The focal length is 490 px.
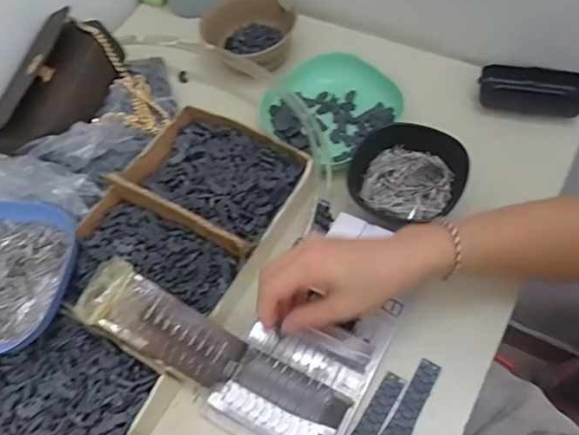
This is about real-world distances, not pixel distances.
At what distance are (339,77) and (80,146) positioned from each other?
289 mm

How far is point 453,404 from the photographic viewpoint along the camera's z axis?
1.301 ft

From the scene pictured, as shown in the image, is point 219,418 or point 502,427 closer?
point 219,418

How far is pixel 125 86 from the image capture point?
57.0 cm

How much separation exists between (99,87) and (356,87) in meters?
0.29

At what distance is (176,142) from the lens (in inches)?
21.54

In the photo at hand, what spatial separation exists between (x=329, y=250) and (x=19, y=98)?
392 mm

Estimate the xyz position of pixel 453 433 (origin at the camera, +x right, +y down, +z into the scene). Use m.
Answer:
(0.135, 0.177, 0.385)

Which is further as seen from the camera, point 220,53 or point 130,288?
point 220,53

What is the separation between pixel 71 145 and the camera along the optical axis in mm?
516

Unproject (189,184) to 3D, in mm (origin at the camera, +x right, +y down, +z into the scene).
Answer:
(-103, -34, 516)

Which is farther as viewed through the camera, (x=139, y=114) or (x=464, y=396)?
(x=139, y=114)

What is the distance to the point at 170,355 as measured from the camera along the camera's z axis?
400 mm

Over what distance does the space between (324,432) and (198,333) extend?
5.17 inches

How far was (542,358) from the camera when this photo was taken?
1.07 metres

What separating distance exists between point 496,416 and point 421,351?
7.79 inches

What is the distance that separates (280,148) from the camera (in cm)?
50.1

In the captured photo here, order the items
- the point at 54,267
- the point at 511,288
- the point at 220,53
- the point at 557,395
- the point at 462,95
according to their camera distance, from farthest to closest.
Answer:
the point at 557,395 > the point at 220,53 > the point at 462,95 > the point at 54,267 > the point at 511,288

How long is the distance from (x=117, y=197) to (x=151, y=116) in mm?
106

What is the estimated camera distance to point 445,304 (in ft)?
1.38

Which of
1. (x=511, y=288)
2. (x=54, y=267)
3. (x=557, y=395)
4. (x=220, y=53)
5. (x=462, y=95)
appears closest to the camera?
(x=511, y=288)

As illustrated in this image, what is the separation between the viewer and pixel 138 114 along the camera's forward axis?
55.2 cm

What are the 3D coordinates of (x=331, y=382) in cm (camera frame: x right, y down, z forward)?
(3.7, 14.2, 41.1)
